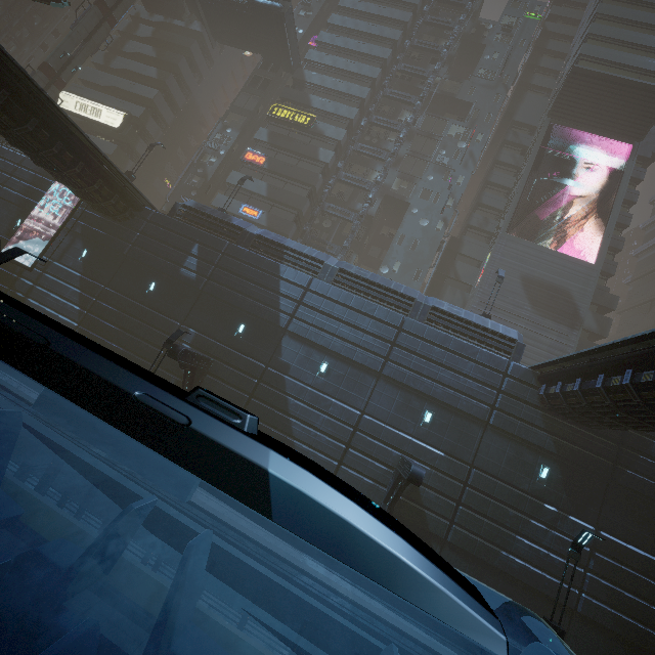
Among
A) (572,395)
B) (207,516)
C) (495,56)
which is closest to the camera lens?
(207,516)

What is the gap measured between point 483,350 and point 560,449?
5929 mm

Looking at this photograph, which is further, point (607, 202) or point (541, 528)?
point (607, 202)

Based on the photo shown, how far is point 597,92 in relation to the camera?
32.4 m

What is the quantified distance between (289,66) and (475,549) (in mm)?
47521

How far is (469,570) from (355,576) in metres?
6.20

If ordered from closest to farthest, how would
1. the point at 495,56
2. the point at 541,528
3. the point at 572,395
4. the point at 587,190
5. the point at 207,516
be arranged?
the point at 207,516
the point at 572,395
the point at 541,528
the point at 495,56
the point at 587,190

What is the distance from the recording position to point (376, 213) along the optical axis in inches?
1404

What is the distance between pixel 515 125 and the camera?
38.8m

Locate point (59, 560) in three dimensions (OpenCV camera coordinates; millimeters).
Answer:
(-2057, 1790, 2518)

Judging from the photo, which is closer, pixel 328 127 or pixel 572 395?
pixel 572 395

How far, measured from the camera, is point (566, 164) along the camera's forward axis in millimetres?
50906

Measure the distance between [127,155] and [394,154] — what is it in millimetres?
33083

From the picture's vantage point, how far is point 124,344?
19.7 meters

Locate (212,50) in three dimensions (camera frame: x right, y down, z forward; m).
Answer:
(-16.05, -38.59, 45.66)

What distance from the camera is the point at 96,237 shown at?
21.9m

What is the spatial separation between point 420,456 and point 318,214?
89.5ft

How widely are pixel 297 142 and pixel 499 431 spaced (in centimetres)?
3277

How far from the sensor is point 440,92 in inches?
1513

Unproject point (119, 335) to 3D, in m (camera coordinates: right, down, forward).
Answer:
(-12.65, 0.47, 19.89)

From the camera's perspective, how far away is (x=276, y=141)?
114ft

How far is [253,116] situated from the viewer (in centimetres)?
3841

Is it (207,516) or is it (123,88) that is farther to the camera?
(123,88)
